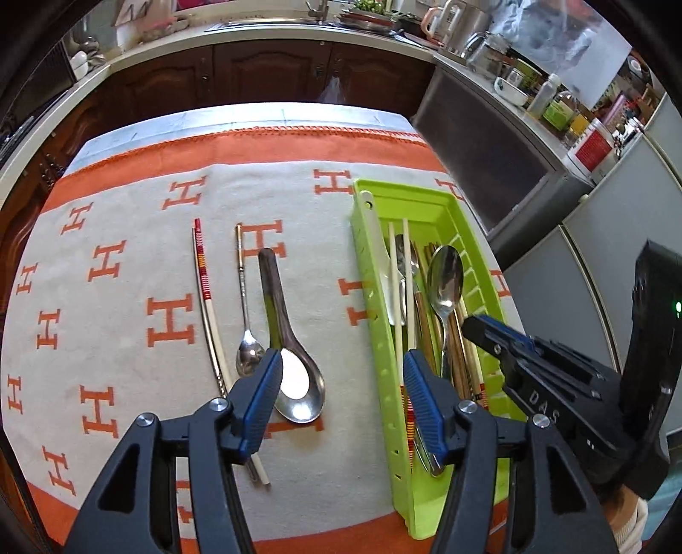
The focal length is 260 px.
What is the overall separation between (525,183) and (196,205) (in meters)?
0.674

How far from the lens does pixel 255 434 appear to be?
76mm

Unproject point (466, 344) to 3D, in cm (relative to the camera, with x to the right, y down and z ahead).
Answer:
(11.8, 5.2, 22.1)

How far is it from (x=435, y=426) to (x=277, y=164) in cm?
31.0

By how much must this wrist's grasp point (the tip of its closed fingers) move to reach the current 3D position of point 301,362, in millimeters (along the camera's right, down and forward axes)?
(-28, 20, 61)

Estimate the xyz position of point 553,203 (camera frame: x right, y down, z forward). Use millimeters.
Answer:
(505, -203, 440)

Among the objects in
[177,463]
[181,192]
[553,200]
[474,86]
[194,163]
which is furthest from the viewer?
[474,86]

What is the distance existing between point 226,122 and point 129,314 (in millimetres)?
320

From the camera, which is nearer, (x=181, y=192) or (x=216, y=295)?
(x=216, y=295)

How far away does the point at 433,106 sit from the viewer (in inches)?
28.04

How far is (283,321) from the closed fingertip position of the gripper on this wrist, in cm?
7.3

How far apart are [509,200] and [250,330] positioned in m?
0.667

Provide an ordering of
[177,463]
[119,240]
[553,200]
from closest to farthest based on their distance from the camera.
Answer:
1. [177,463]
2. [119,240]
3. [553,200]

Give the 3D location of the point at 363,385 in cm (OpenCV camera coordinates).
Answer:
(1.9, 7.5, 19.5)

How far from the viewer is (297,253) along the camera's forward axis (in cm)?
23.7

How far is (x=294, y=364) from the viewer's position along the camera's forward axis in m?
0.190

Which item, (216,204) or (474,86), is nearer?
(216,204)

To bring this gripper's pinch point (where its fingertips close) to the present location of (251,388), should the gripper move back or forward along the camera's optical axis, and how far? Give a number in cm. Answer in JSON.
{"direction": "back", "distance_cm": 4.2}

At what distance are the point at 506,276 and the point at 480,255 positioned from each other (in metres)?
0.502

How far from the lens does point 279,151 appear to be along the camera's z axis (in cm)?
29.9

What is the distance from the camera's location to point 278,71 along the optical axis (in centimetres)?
59.5

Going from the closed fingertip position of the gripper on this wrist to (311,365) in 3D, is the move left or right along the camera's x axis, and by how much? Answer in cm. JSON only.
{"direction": "left", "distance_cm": 2.1}

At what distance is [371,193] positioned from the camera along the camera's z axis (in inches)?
9.09

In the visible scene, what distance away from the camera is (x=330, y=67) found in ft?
2.035

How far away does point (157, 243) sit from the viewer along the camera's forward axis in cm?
21.1

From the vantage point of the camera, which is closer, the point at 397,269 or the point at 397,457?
the point at 397,457

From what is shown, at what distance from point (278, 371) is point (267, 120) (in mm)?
390
